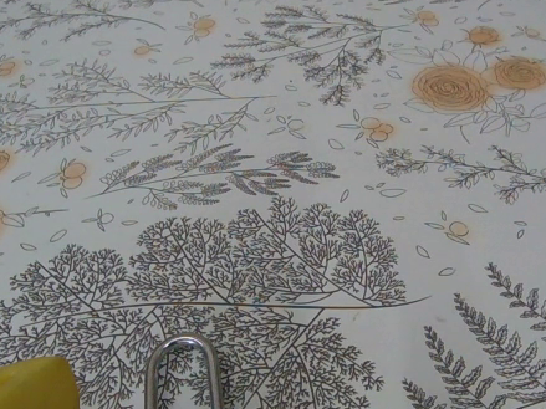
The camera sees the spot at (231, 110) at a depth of 253 mm.
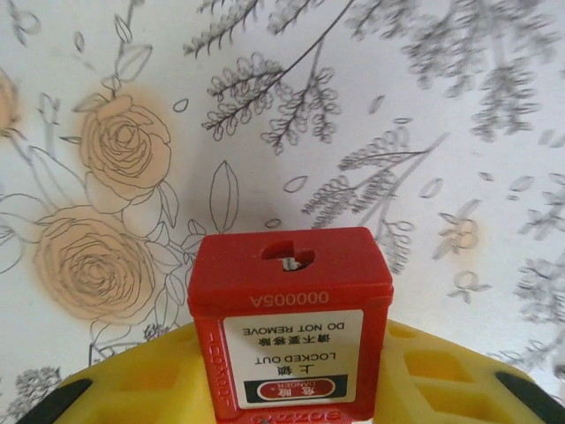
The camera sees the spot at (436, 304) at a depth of 104 mm.
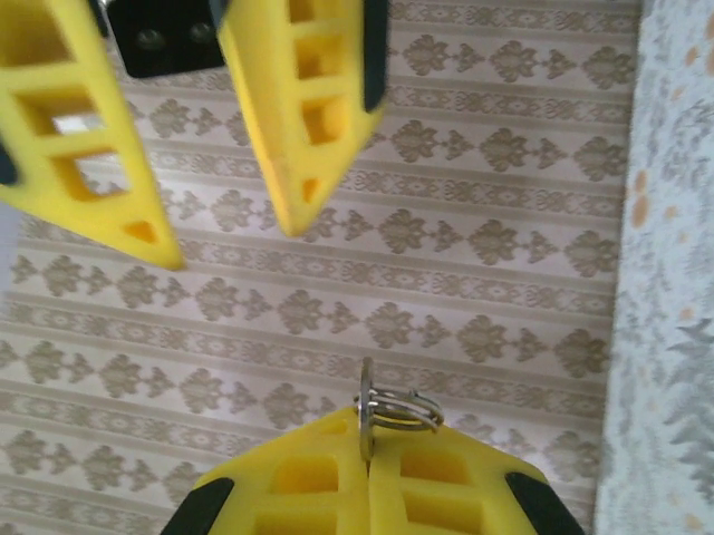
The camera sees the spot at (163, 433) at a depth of 663 mm.
